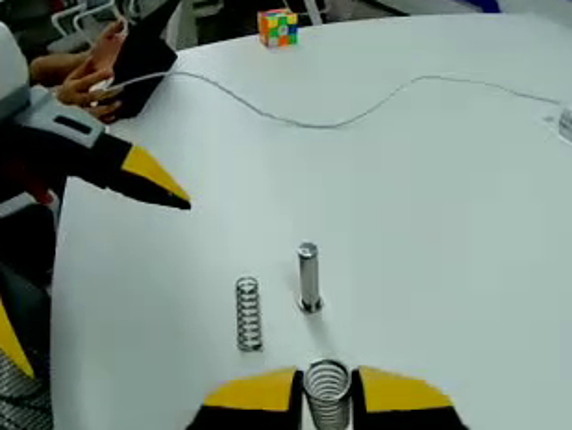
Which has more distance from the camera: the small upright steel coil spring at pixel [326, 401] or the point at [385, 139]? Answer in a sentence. The point at [385, 139], it's more distant.
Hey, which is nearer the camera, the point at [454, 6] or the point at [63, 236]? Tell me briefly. Going with the point at [63, 236].
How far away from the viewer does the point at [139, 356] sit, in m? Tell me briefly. Somewhere near 0.241m.
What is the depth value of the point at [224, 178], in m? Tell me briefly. Roughly 0.374m from the viewpoint.
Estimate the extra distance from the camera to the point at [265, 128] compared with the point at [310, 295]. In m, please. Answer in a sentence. The gap is 0.186m.
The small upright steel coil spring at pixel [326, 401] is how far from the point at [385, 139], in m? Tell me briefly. 0.333m or so.
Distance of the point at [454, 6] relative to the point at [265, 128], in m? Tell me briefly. 2.913m or so.
